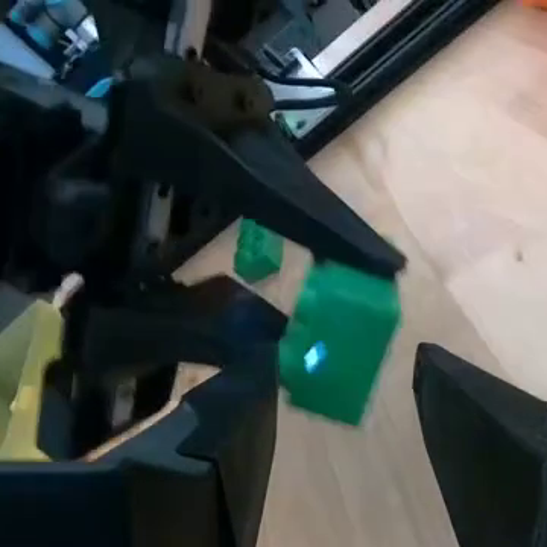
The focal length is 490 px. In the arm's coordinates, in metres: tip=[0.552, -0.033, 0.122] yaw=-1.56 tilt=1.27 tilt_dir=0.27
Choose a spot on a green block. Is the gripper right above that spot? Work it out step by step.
Green block: at (342, 325)
Where the gripper would land: (352, 359)
Offset right in the picture: about 0.002 m
Offset up in the picture: about 0.006 m
Picture right, in the arm's axes = (cos(yaw), sin(yaw)) = (cos(-1.56), sin(-1.56)) = (0.011, -1.000)
Picture up, in the arm's axes = (-sin(yaw), cos(yaw)) = (1.000, 0.011)
Move = offset right * picture right + offset up * picture up = 0.002 * (0.011, -1.000) + 0.006 * (1.000, 0.011) = (0.006, -0.002) m
Goal = tip + move = (0.552, -0.033) + (0.006, -0.002) = (0.558, -0.035) m
Distance to move = sqrt(0.006^2 + (-0.002)^2) = 0.006 m
Lined up (within 0.02 m)? 0.006 < 0.02, so yes
